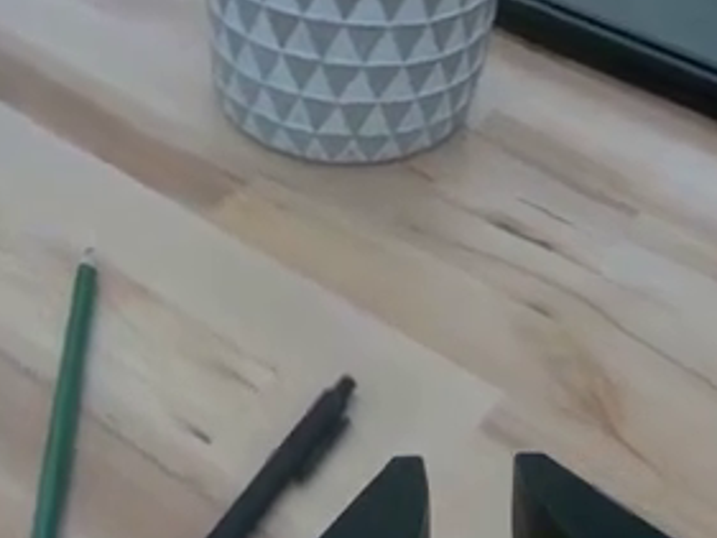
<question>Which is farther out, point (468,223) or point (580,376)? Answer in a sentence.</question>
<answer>Depth comparison of point (468,223) and point (580,376): the farther is point (468,223).</answer>
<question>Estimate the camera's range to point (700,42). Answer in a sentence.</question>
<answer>As far as I can tell, point (700,42) is 229.5 centimetres from the camera.</answer>
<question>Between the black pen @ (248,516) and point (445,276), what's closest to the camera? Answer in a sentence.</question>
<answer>Measured from the camera, the closer of the black pen @ (248,516) and point (445,276) is the black pen @ (248,516).</answer>
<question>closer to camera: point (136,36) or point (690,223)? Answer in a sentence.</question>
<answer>Of the two, point (136,36) and point (690,223), the one nearest the camera is point (690,223).</answer>
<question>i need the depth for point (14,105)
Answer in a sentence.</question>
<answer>The distance between the lens and point (14,105) is 40.9 centimetres.</answer>
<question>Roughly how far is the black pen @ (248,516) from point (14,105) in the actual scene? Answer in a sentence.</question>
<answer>The real-world distance between the black pen @ (248,516) and point (14,105) is approximately 25.5 centimetres.</answer>
